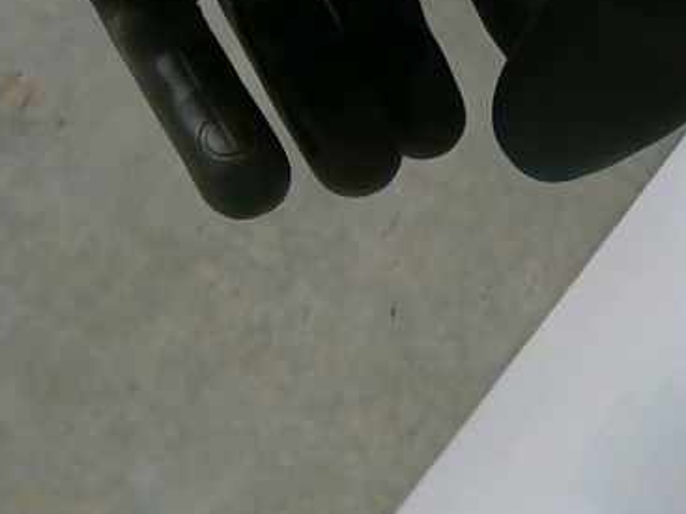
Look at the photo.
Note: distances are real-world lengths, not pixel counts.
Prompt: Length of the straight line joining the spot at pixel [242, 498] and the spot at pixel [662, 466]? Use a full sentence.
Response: The distance of the spot at pixel [242, 498] from the spot at pixel [662, 466] is about 0.347 meters.

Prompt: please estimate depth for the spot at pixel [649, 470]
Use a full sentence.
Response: From the lens, the spot at pixel [649, 470] is about 0.339 meters away.

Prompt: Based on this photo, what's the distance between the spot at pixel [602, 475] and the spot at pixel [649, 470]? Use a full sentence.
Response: The distance from the spot at pixel [602, 475] to the spot at pixel [649, 470] is 0.035 meters.

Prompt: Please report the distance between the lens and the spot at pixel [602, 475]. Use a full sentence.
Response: The spot at pixel [602, 475] appears at a camera distance of 0.370 meters.

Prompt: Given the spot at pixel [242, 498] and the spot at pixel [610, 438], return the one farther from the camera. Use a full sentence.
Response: Of the spot at pixel [242, 498] and the spot at pixel [610, 438], the camera is farther from the spot at pixel [242, 498].

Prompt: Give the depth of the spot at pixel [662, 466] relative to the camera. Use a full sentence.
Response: The spot at pixel [662, 466] has a depth from the camera of 0.333 meters.

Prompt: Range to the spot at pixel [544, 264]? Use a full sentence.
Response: The distance between the camera and the spot at pixel [544, 264] comes out to 0.569 meters.

